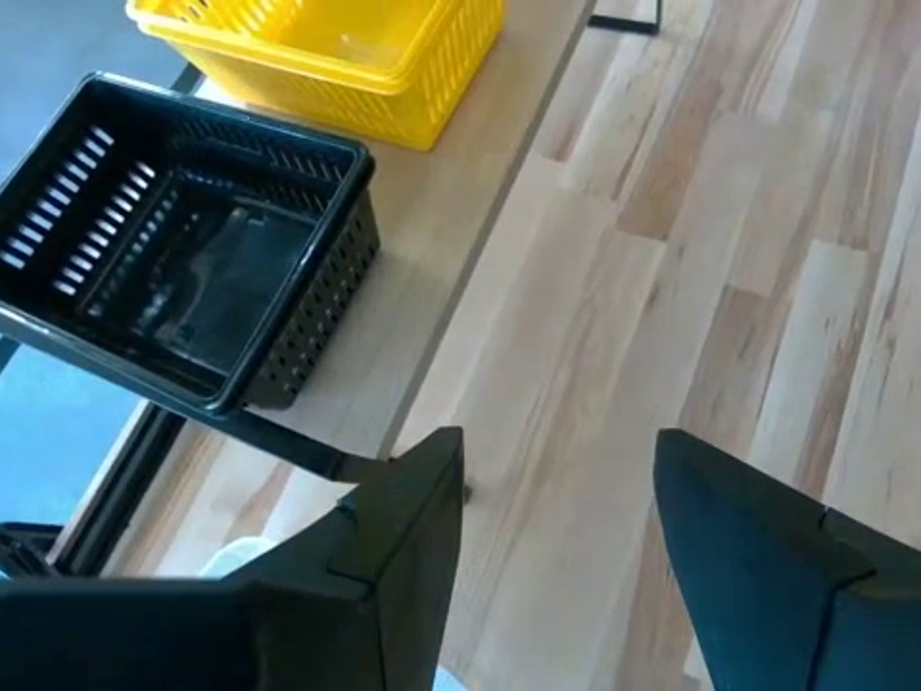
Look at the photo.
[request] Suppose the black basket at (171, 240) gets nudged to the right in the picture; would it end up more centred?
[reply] Yes
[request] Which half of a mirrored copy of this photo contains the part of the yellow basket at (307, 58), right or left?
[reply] Right
